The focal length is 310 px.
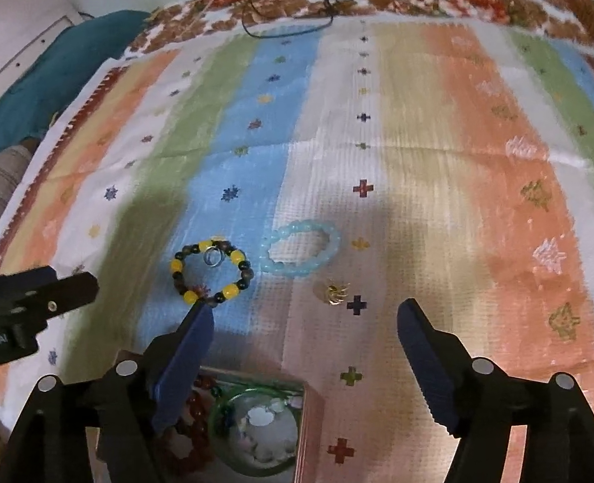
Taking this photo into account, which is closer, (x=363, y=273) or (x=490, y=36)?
(x=363, y=273)

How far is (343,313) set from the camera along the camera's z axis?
23.6cm

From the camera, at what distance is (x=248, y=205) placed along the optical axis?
0.313 metres

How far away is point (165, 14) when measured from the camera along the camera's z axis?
72.1cm

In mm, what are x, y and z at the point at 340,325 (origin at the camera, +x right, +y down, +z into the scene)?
(33, 66, 232)

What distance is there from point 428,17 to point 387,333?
0.638m

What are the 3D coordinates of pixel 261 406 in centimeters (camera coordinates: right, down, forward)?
(-2.8, 12.5, 20.7)

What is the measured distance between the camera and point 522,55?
374mm

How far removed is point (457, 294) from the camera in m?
0.221

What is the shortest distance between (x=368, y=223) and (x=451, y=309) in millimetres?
107

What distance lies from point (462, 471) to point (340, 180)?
0.282 m

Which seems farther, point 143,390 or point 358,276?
point 358,276

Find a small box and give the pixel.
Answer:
(309, 453)

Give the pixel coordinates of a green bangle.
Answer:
[256,428]

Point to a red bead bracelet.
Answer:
[191, 428]

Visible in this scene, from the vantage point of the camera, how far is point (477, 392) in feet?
0.201

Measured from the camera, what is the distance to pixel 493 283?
0.218m

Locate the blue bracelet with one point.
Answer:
[296, 271]

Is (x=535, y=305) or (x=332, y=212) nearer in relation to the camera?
(x=535, y=305)

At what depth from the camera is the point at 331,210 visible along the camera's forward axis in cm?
28.7
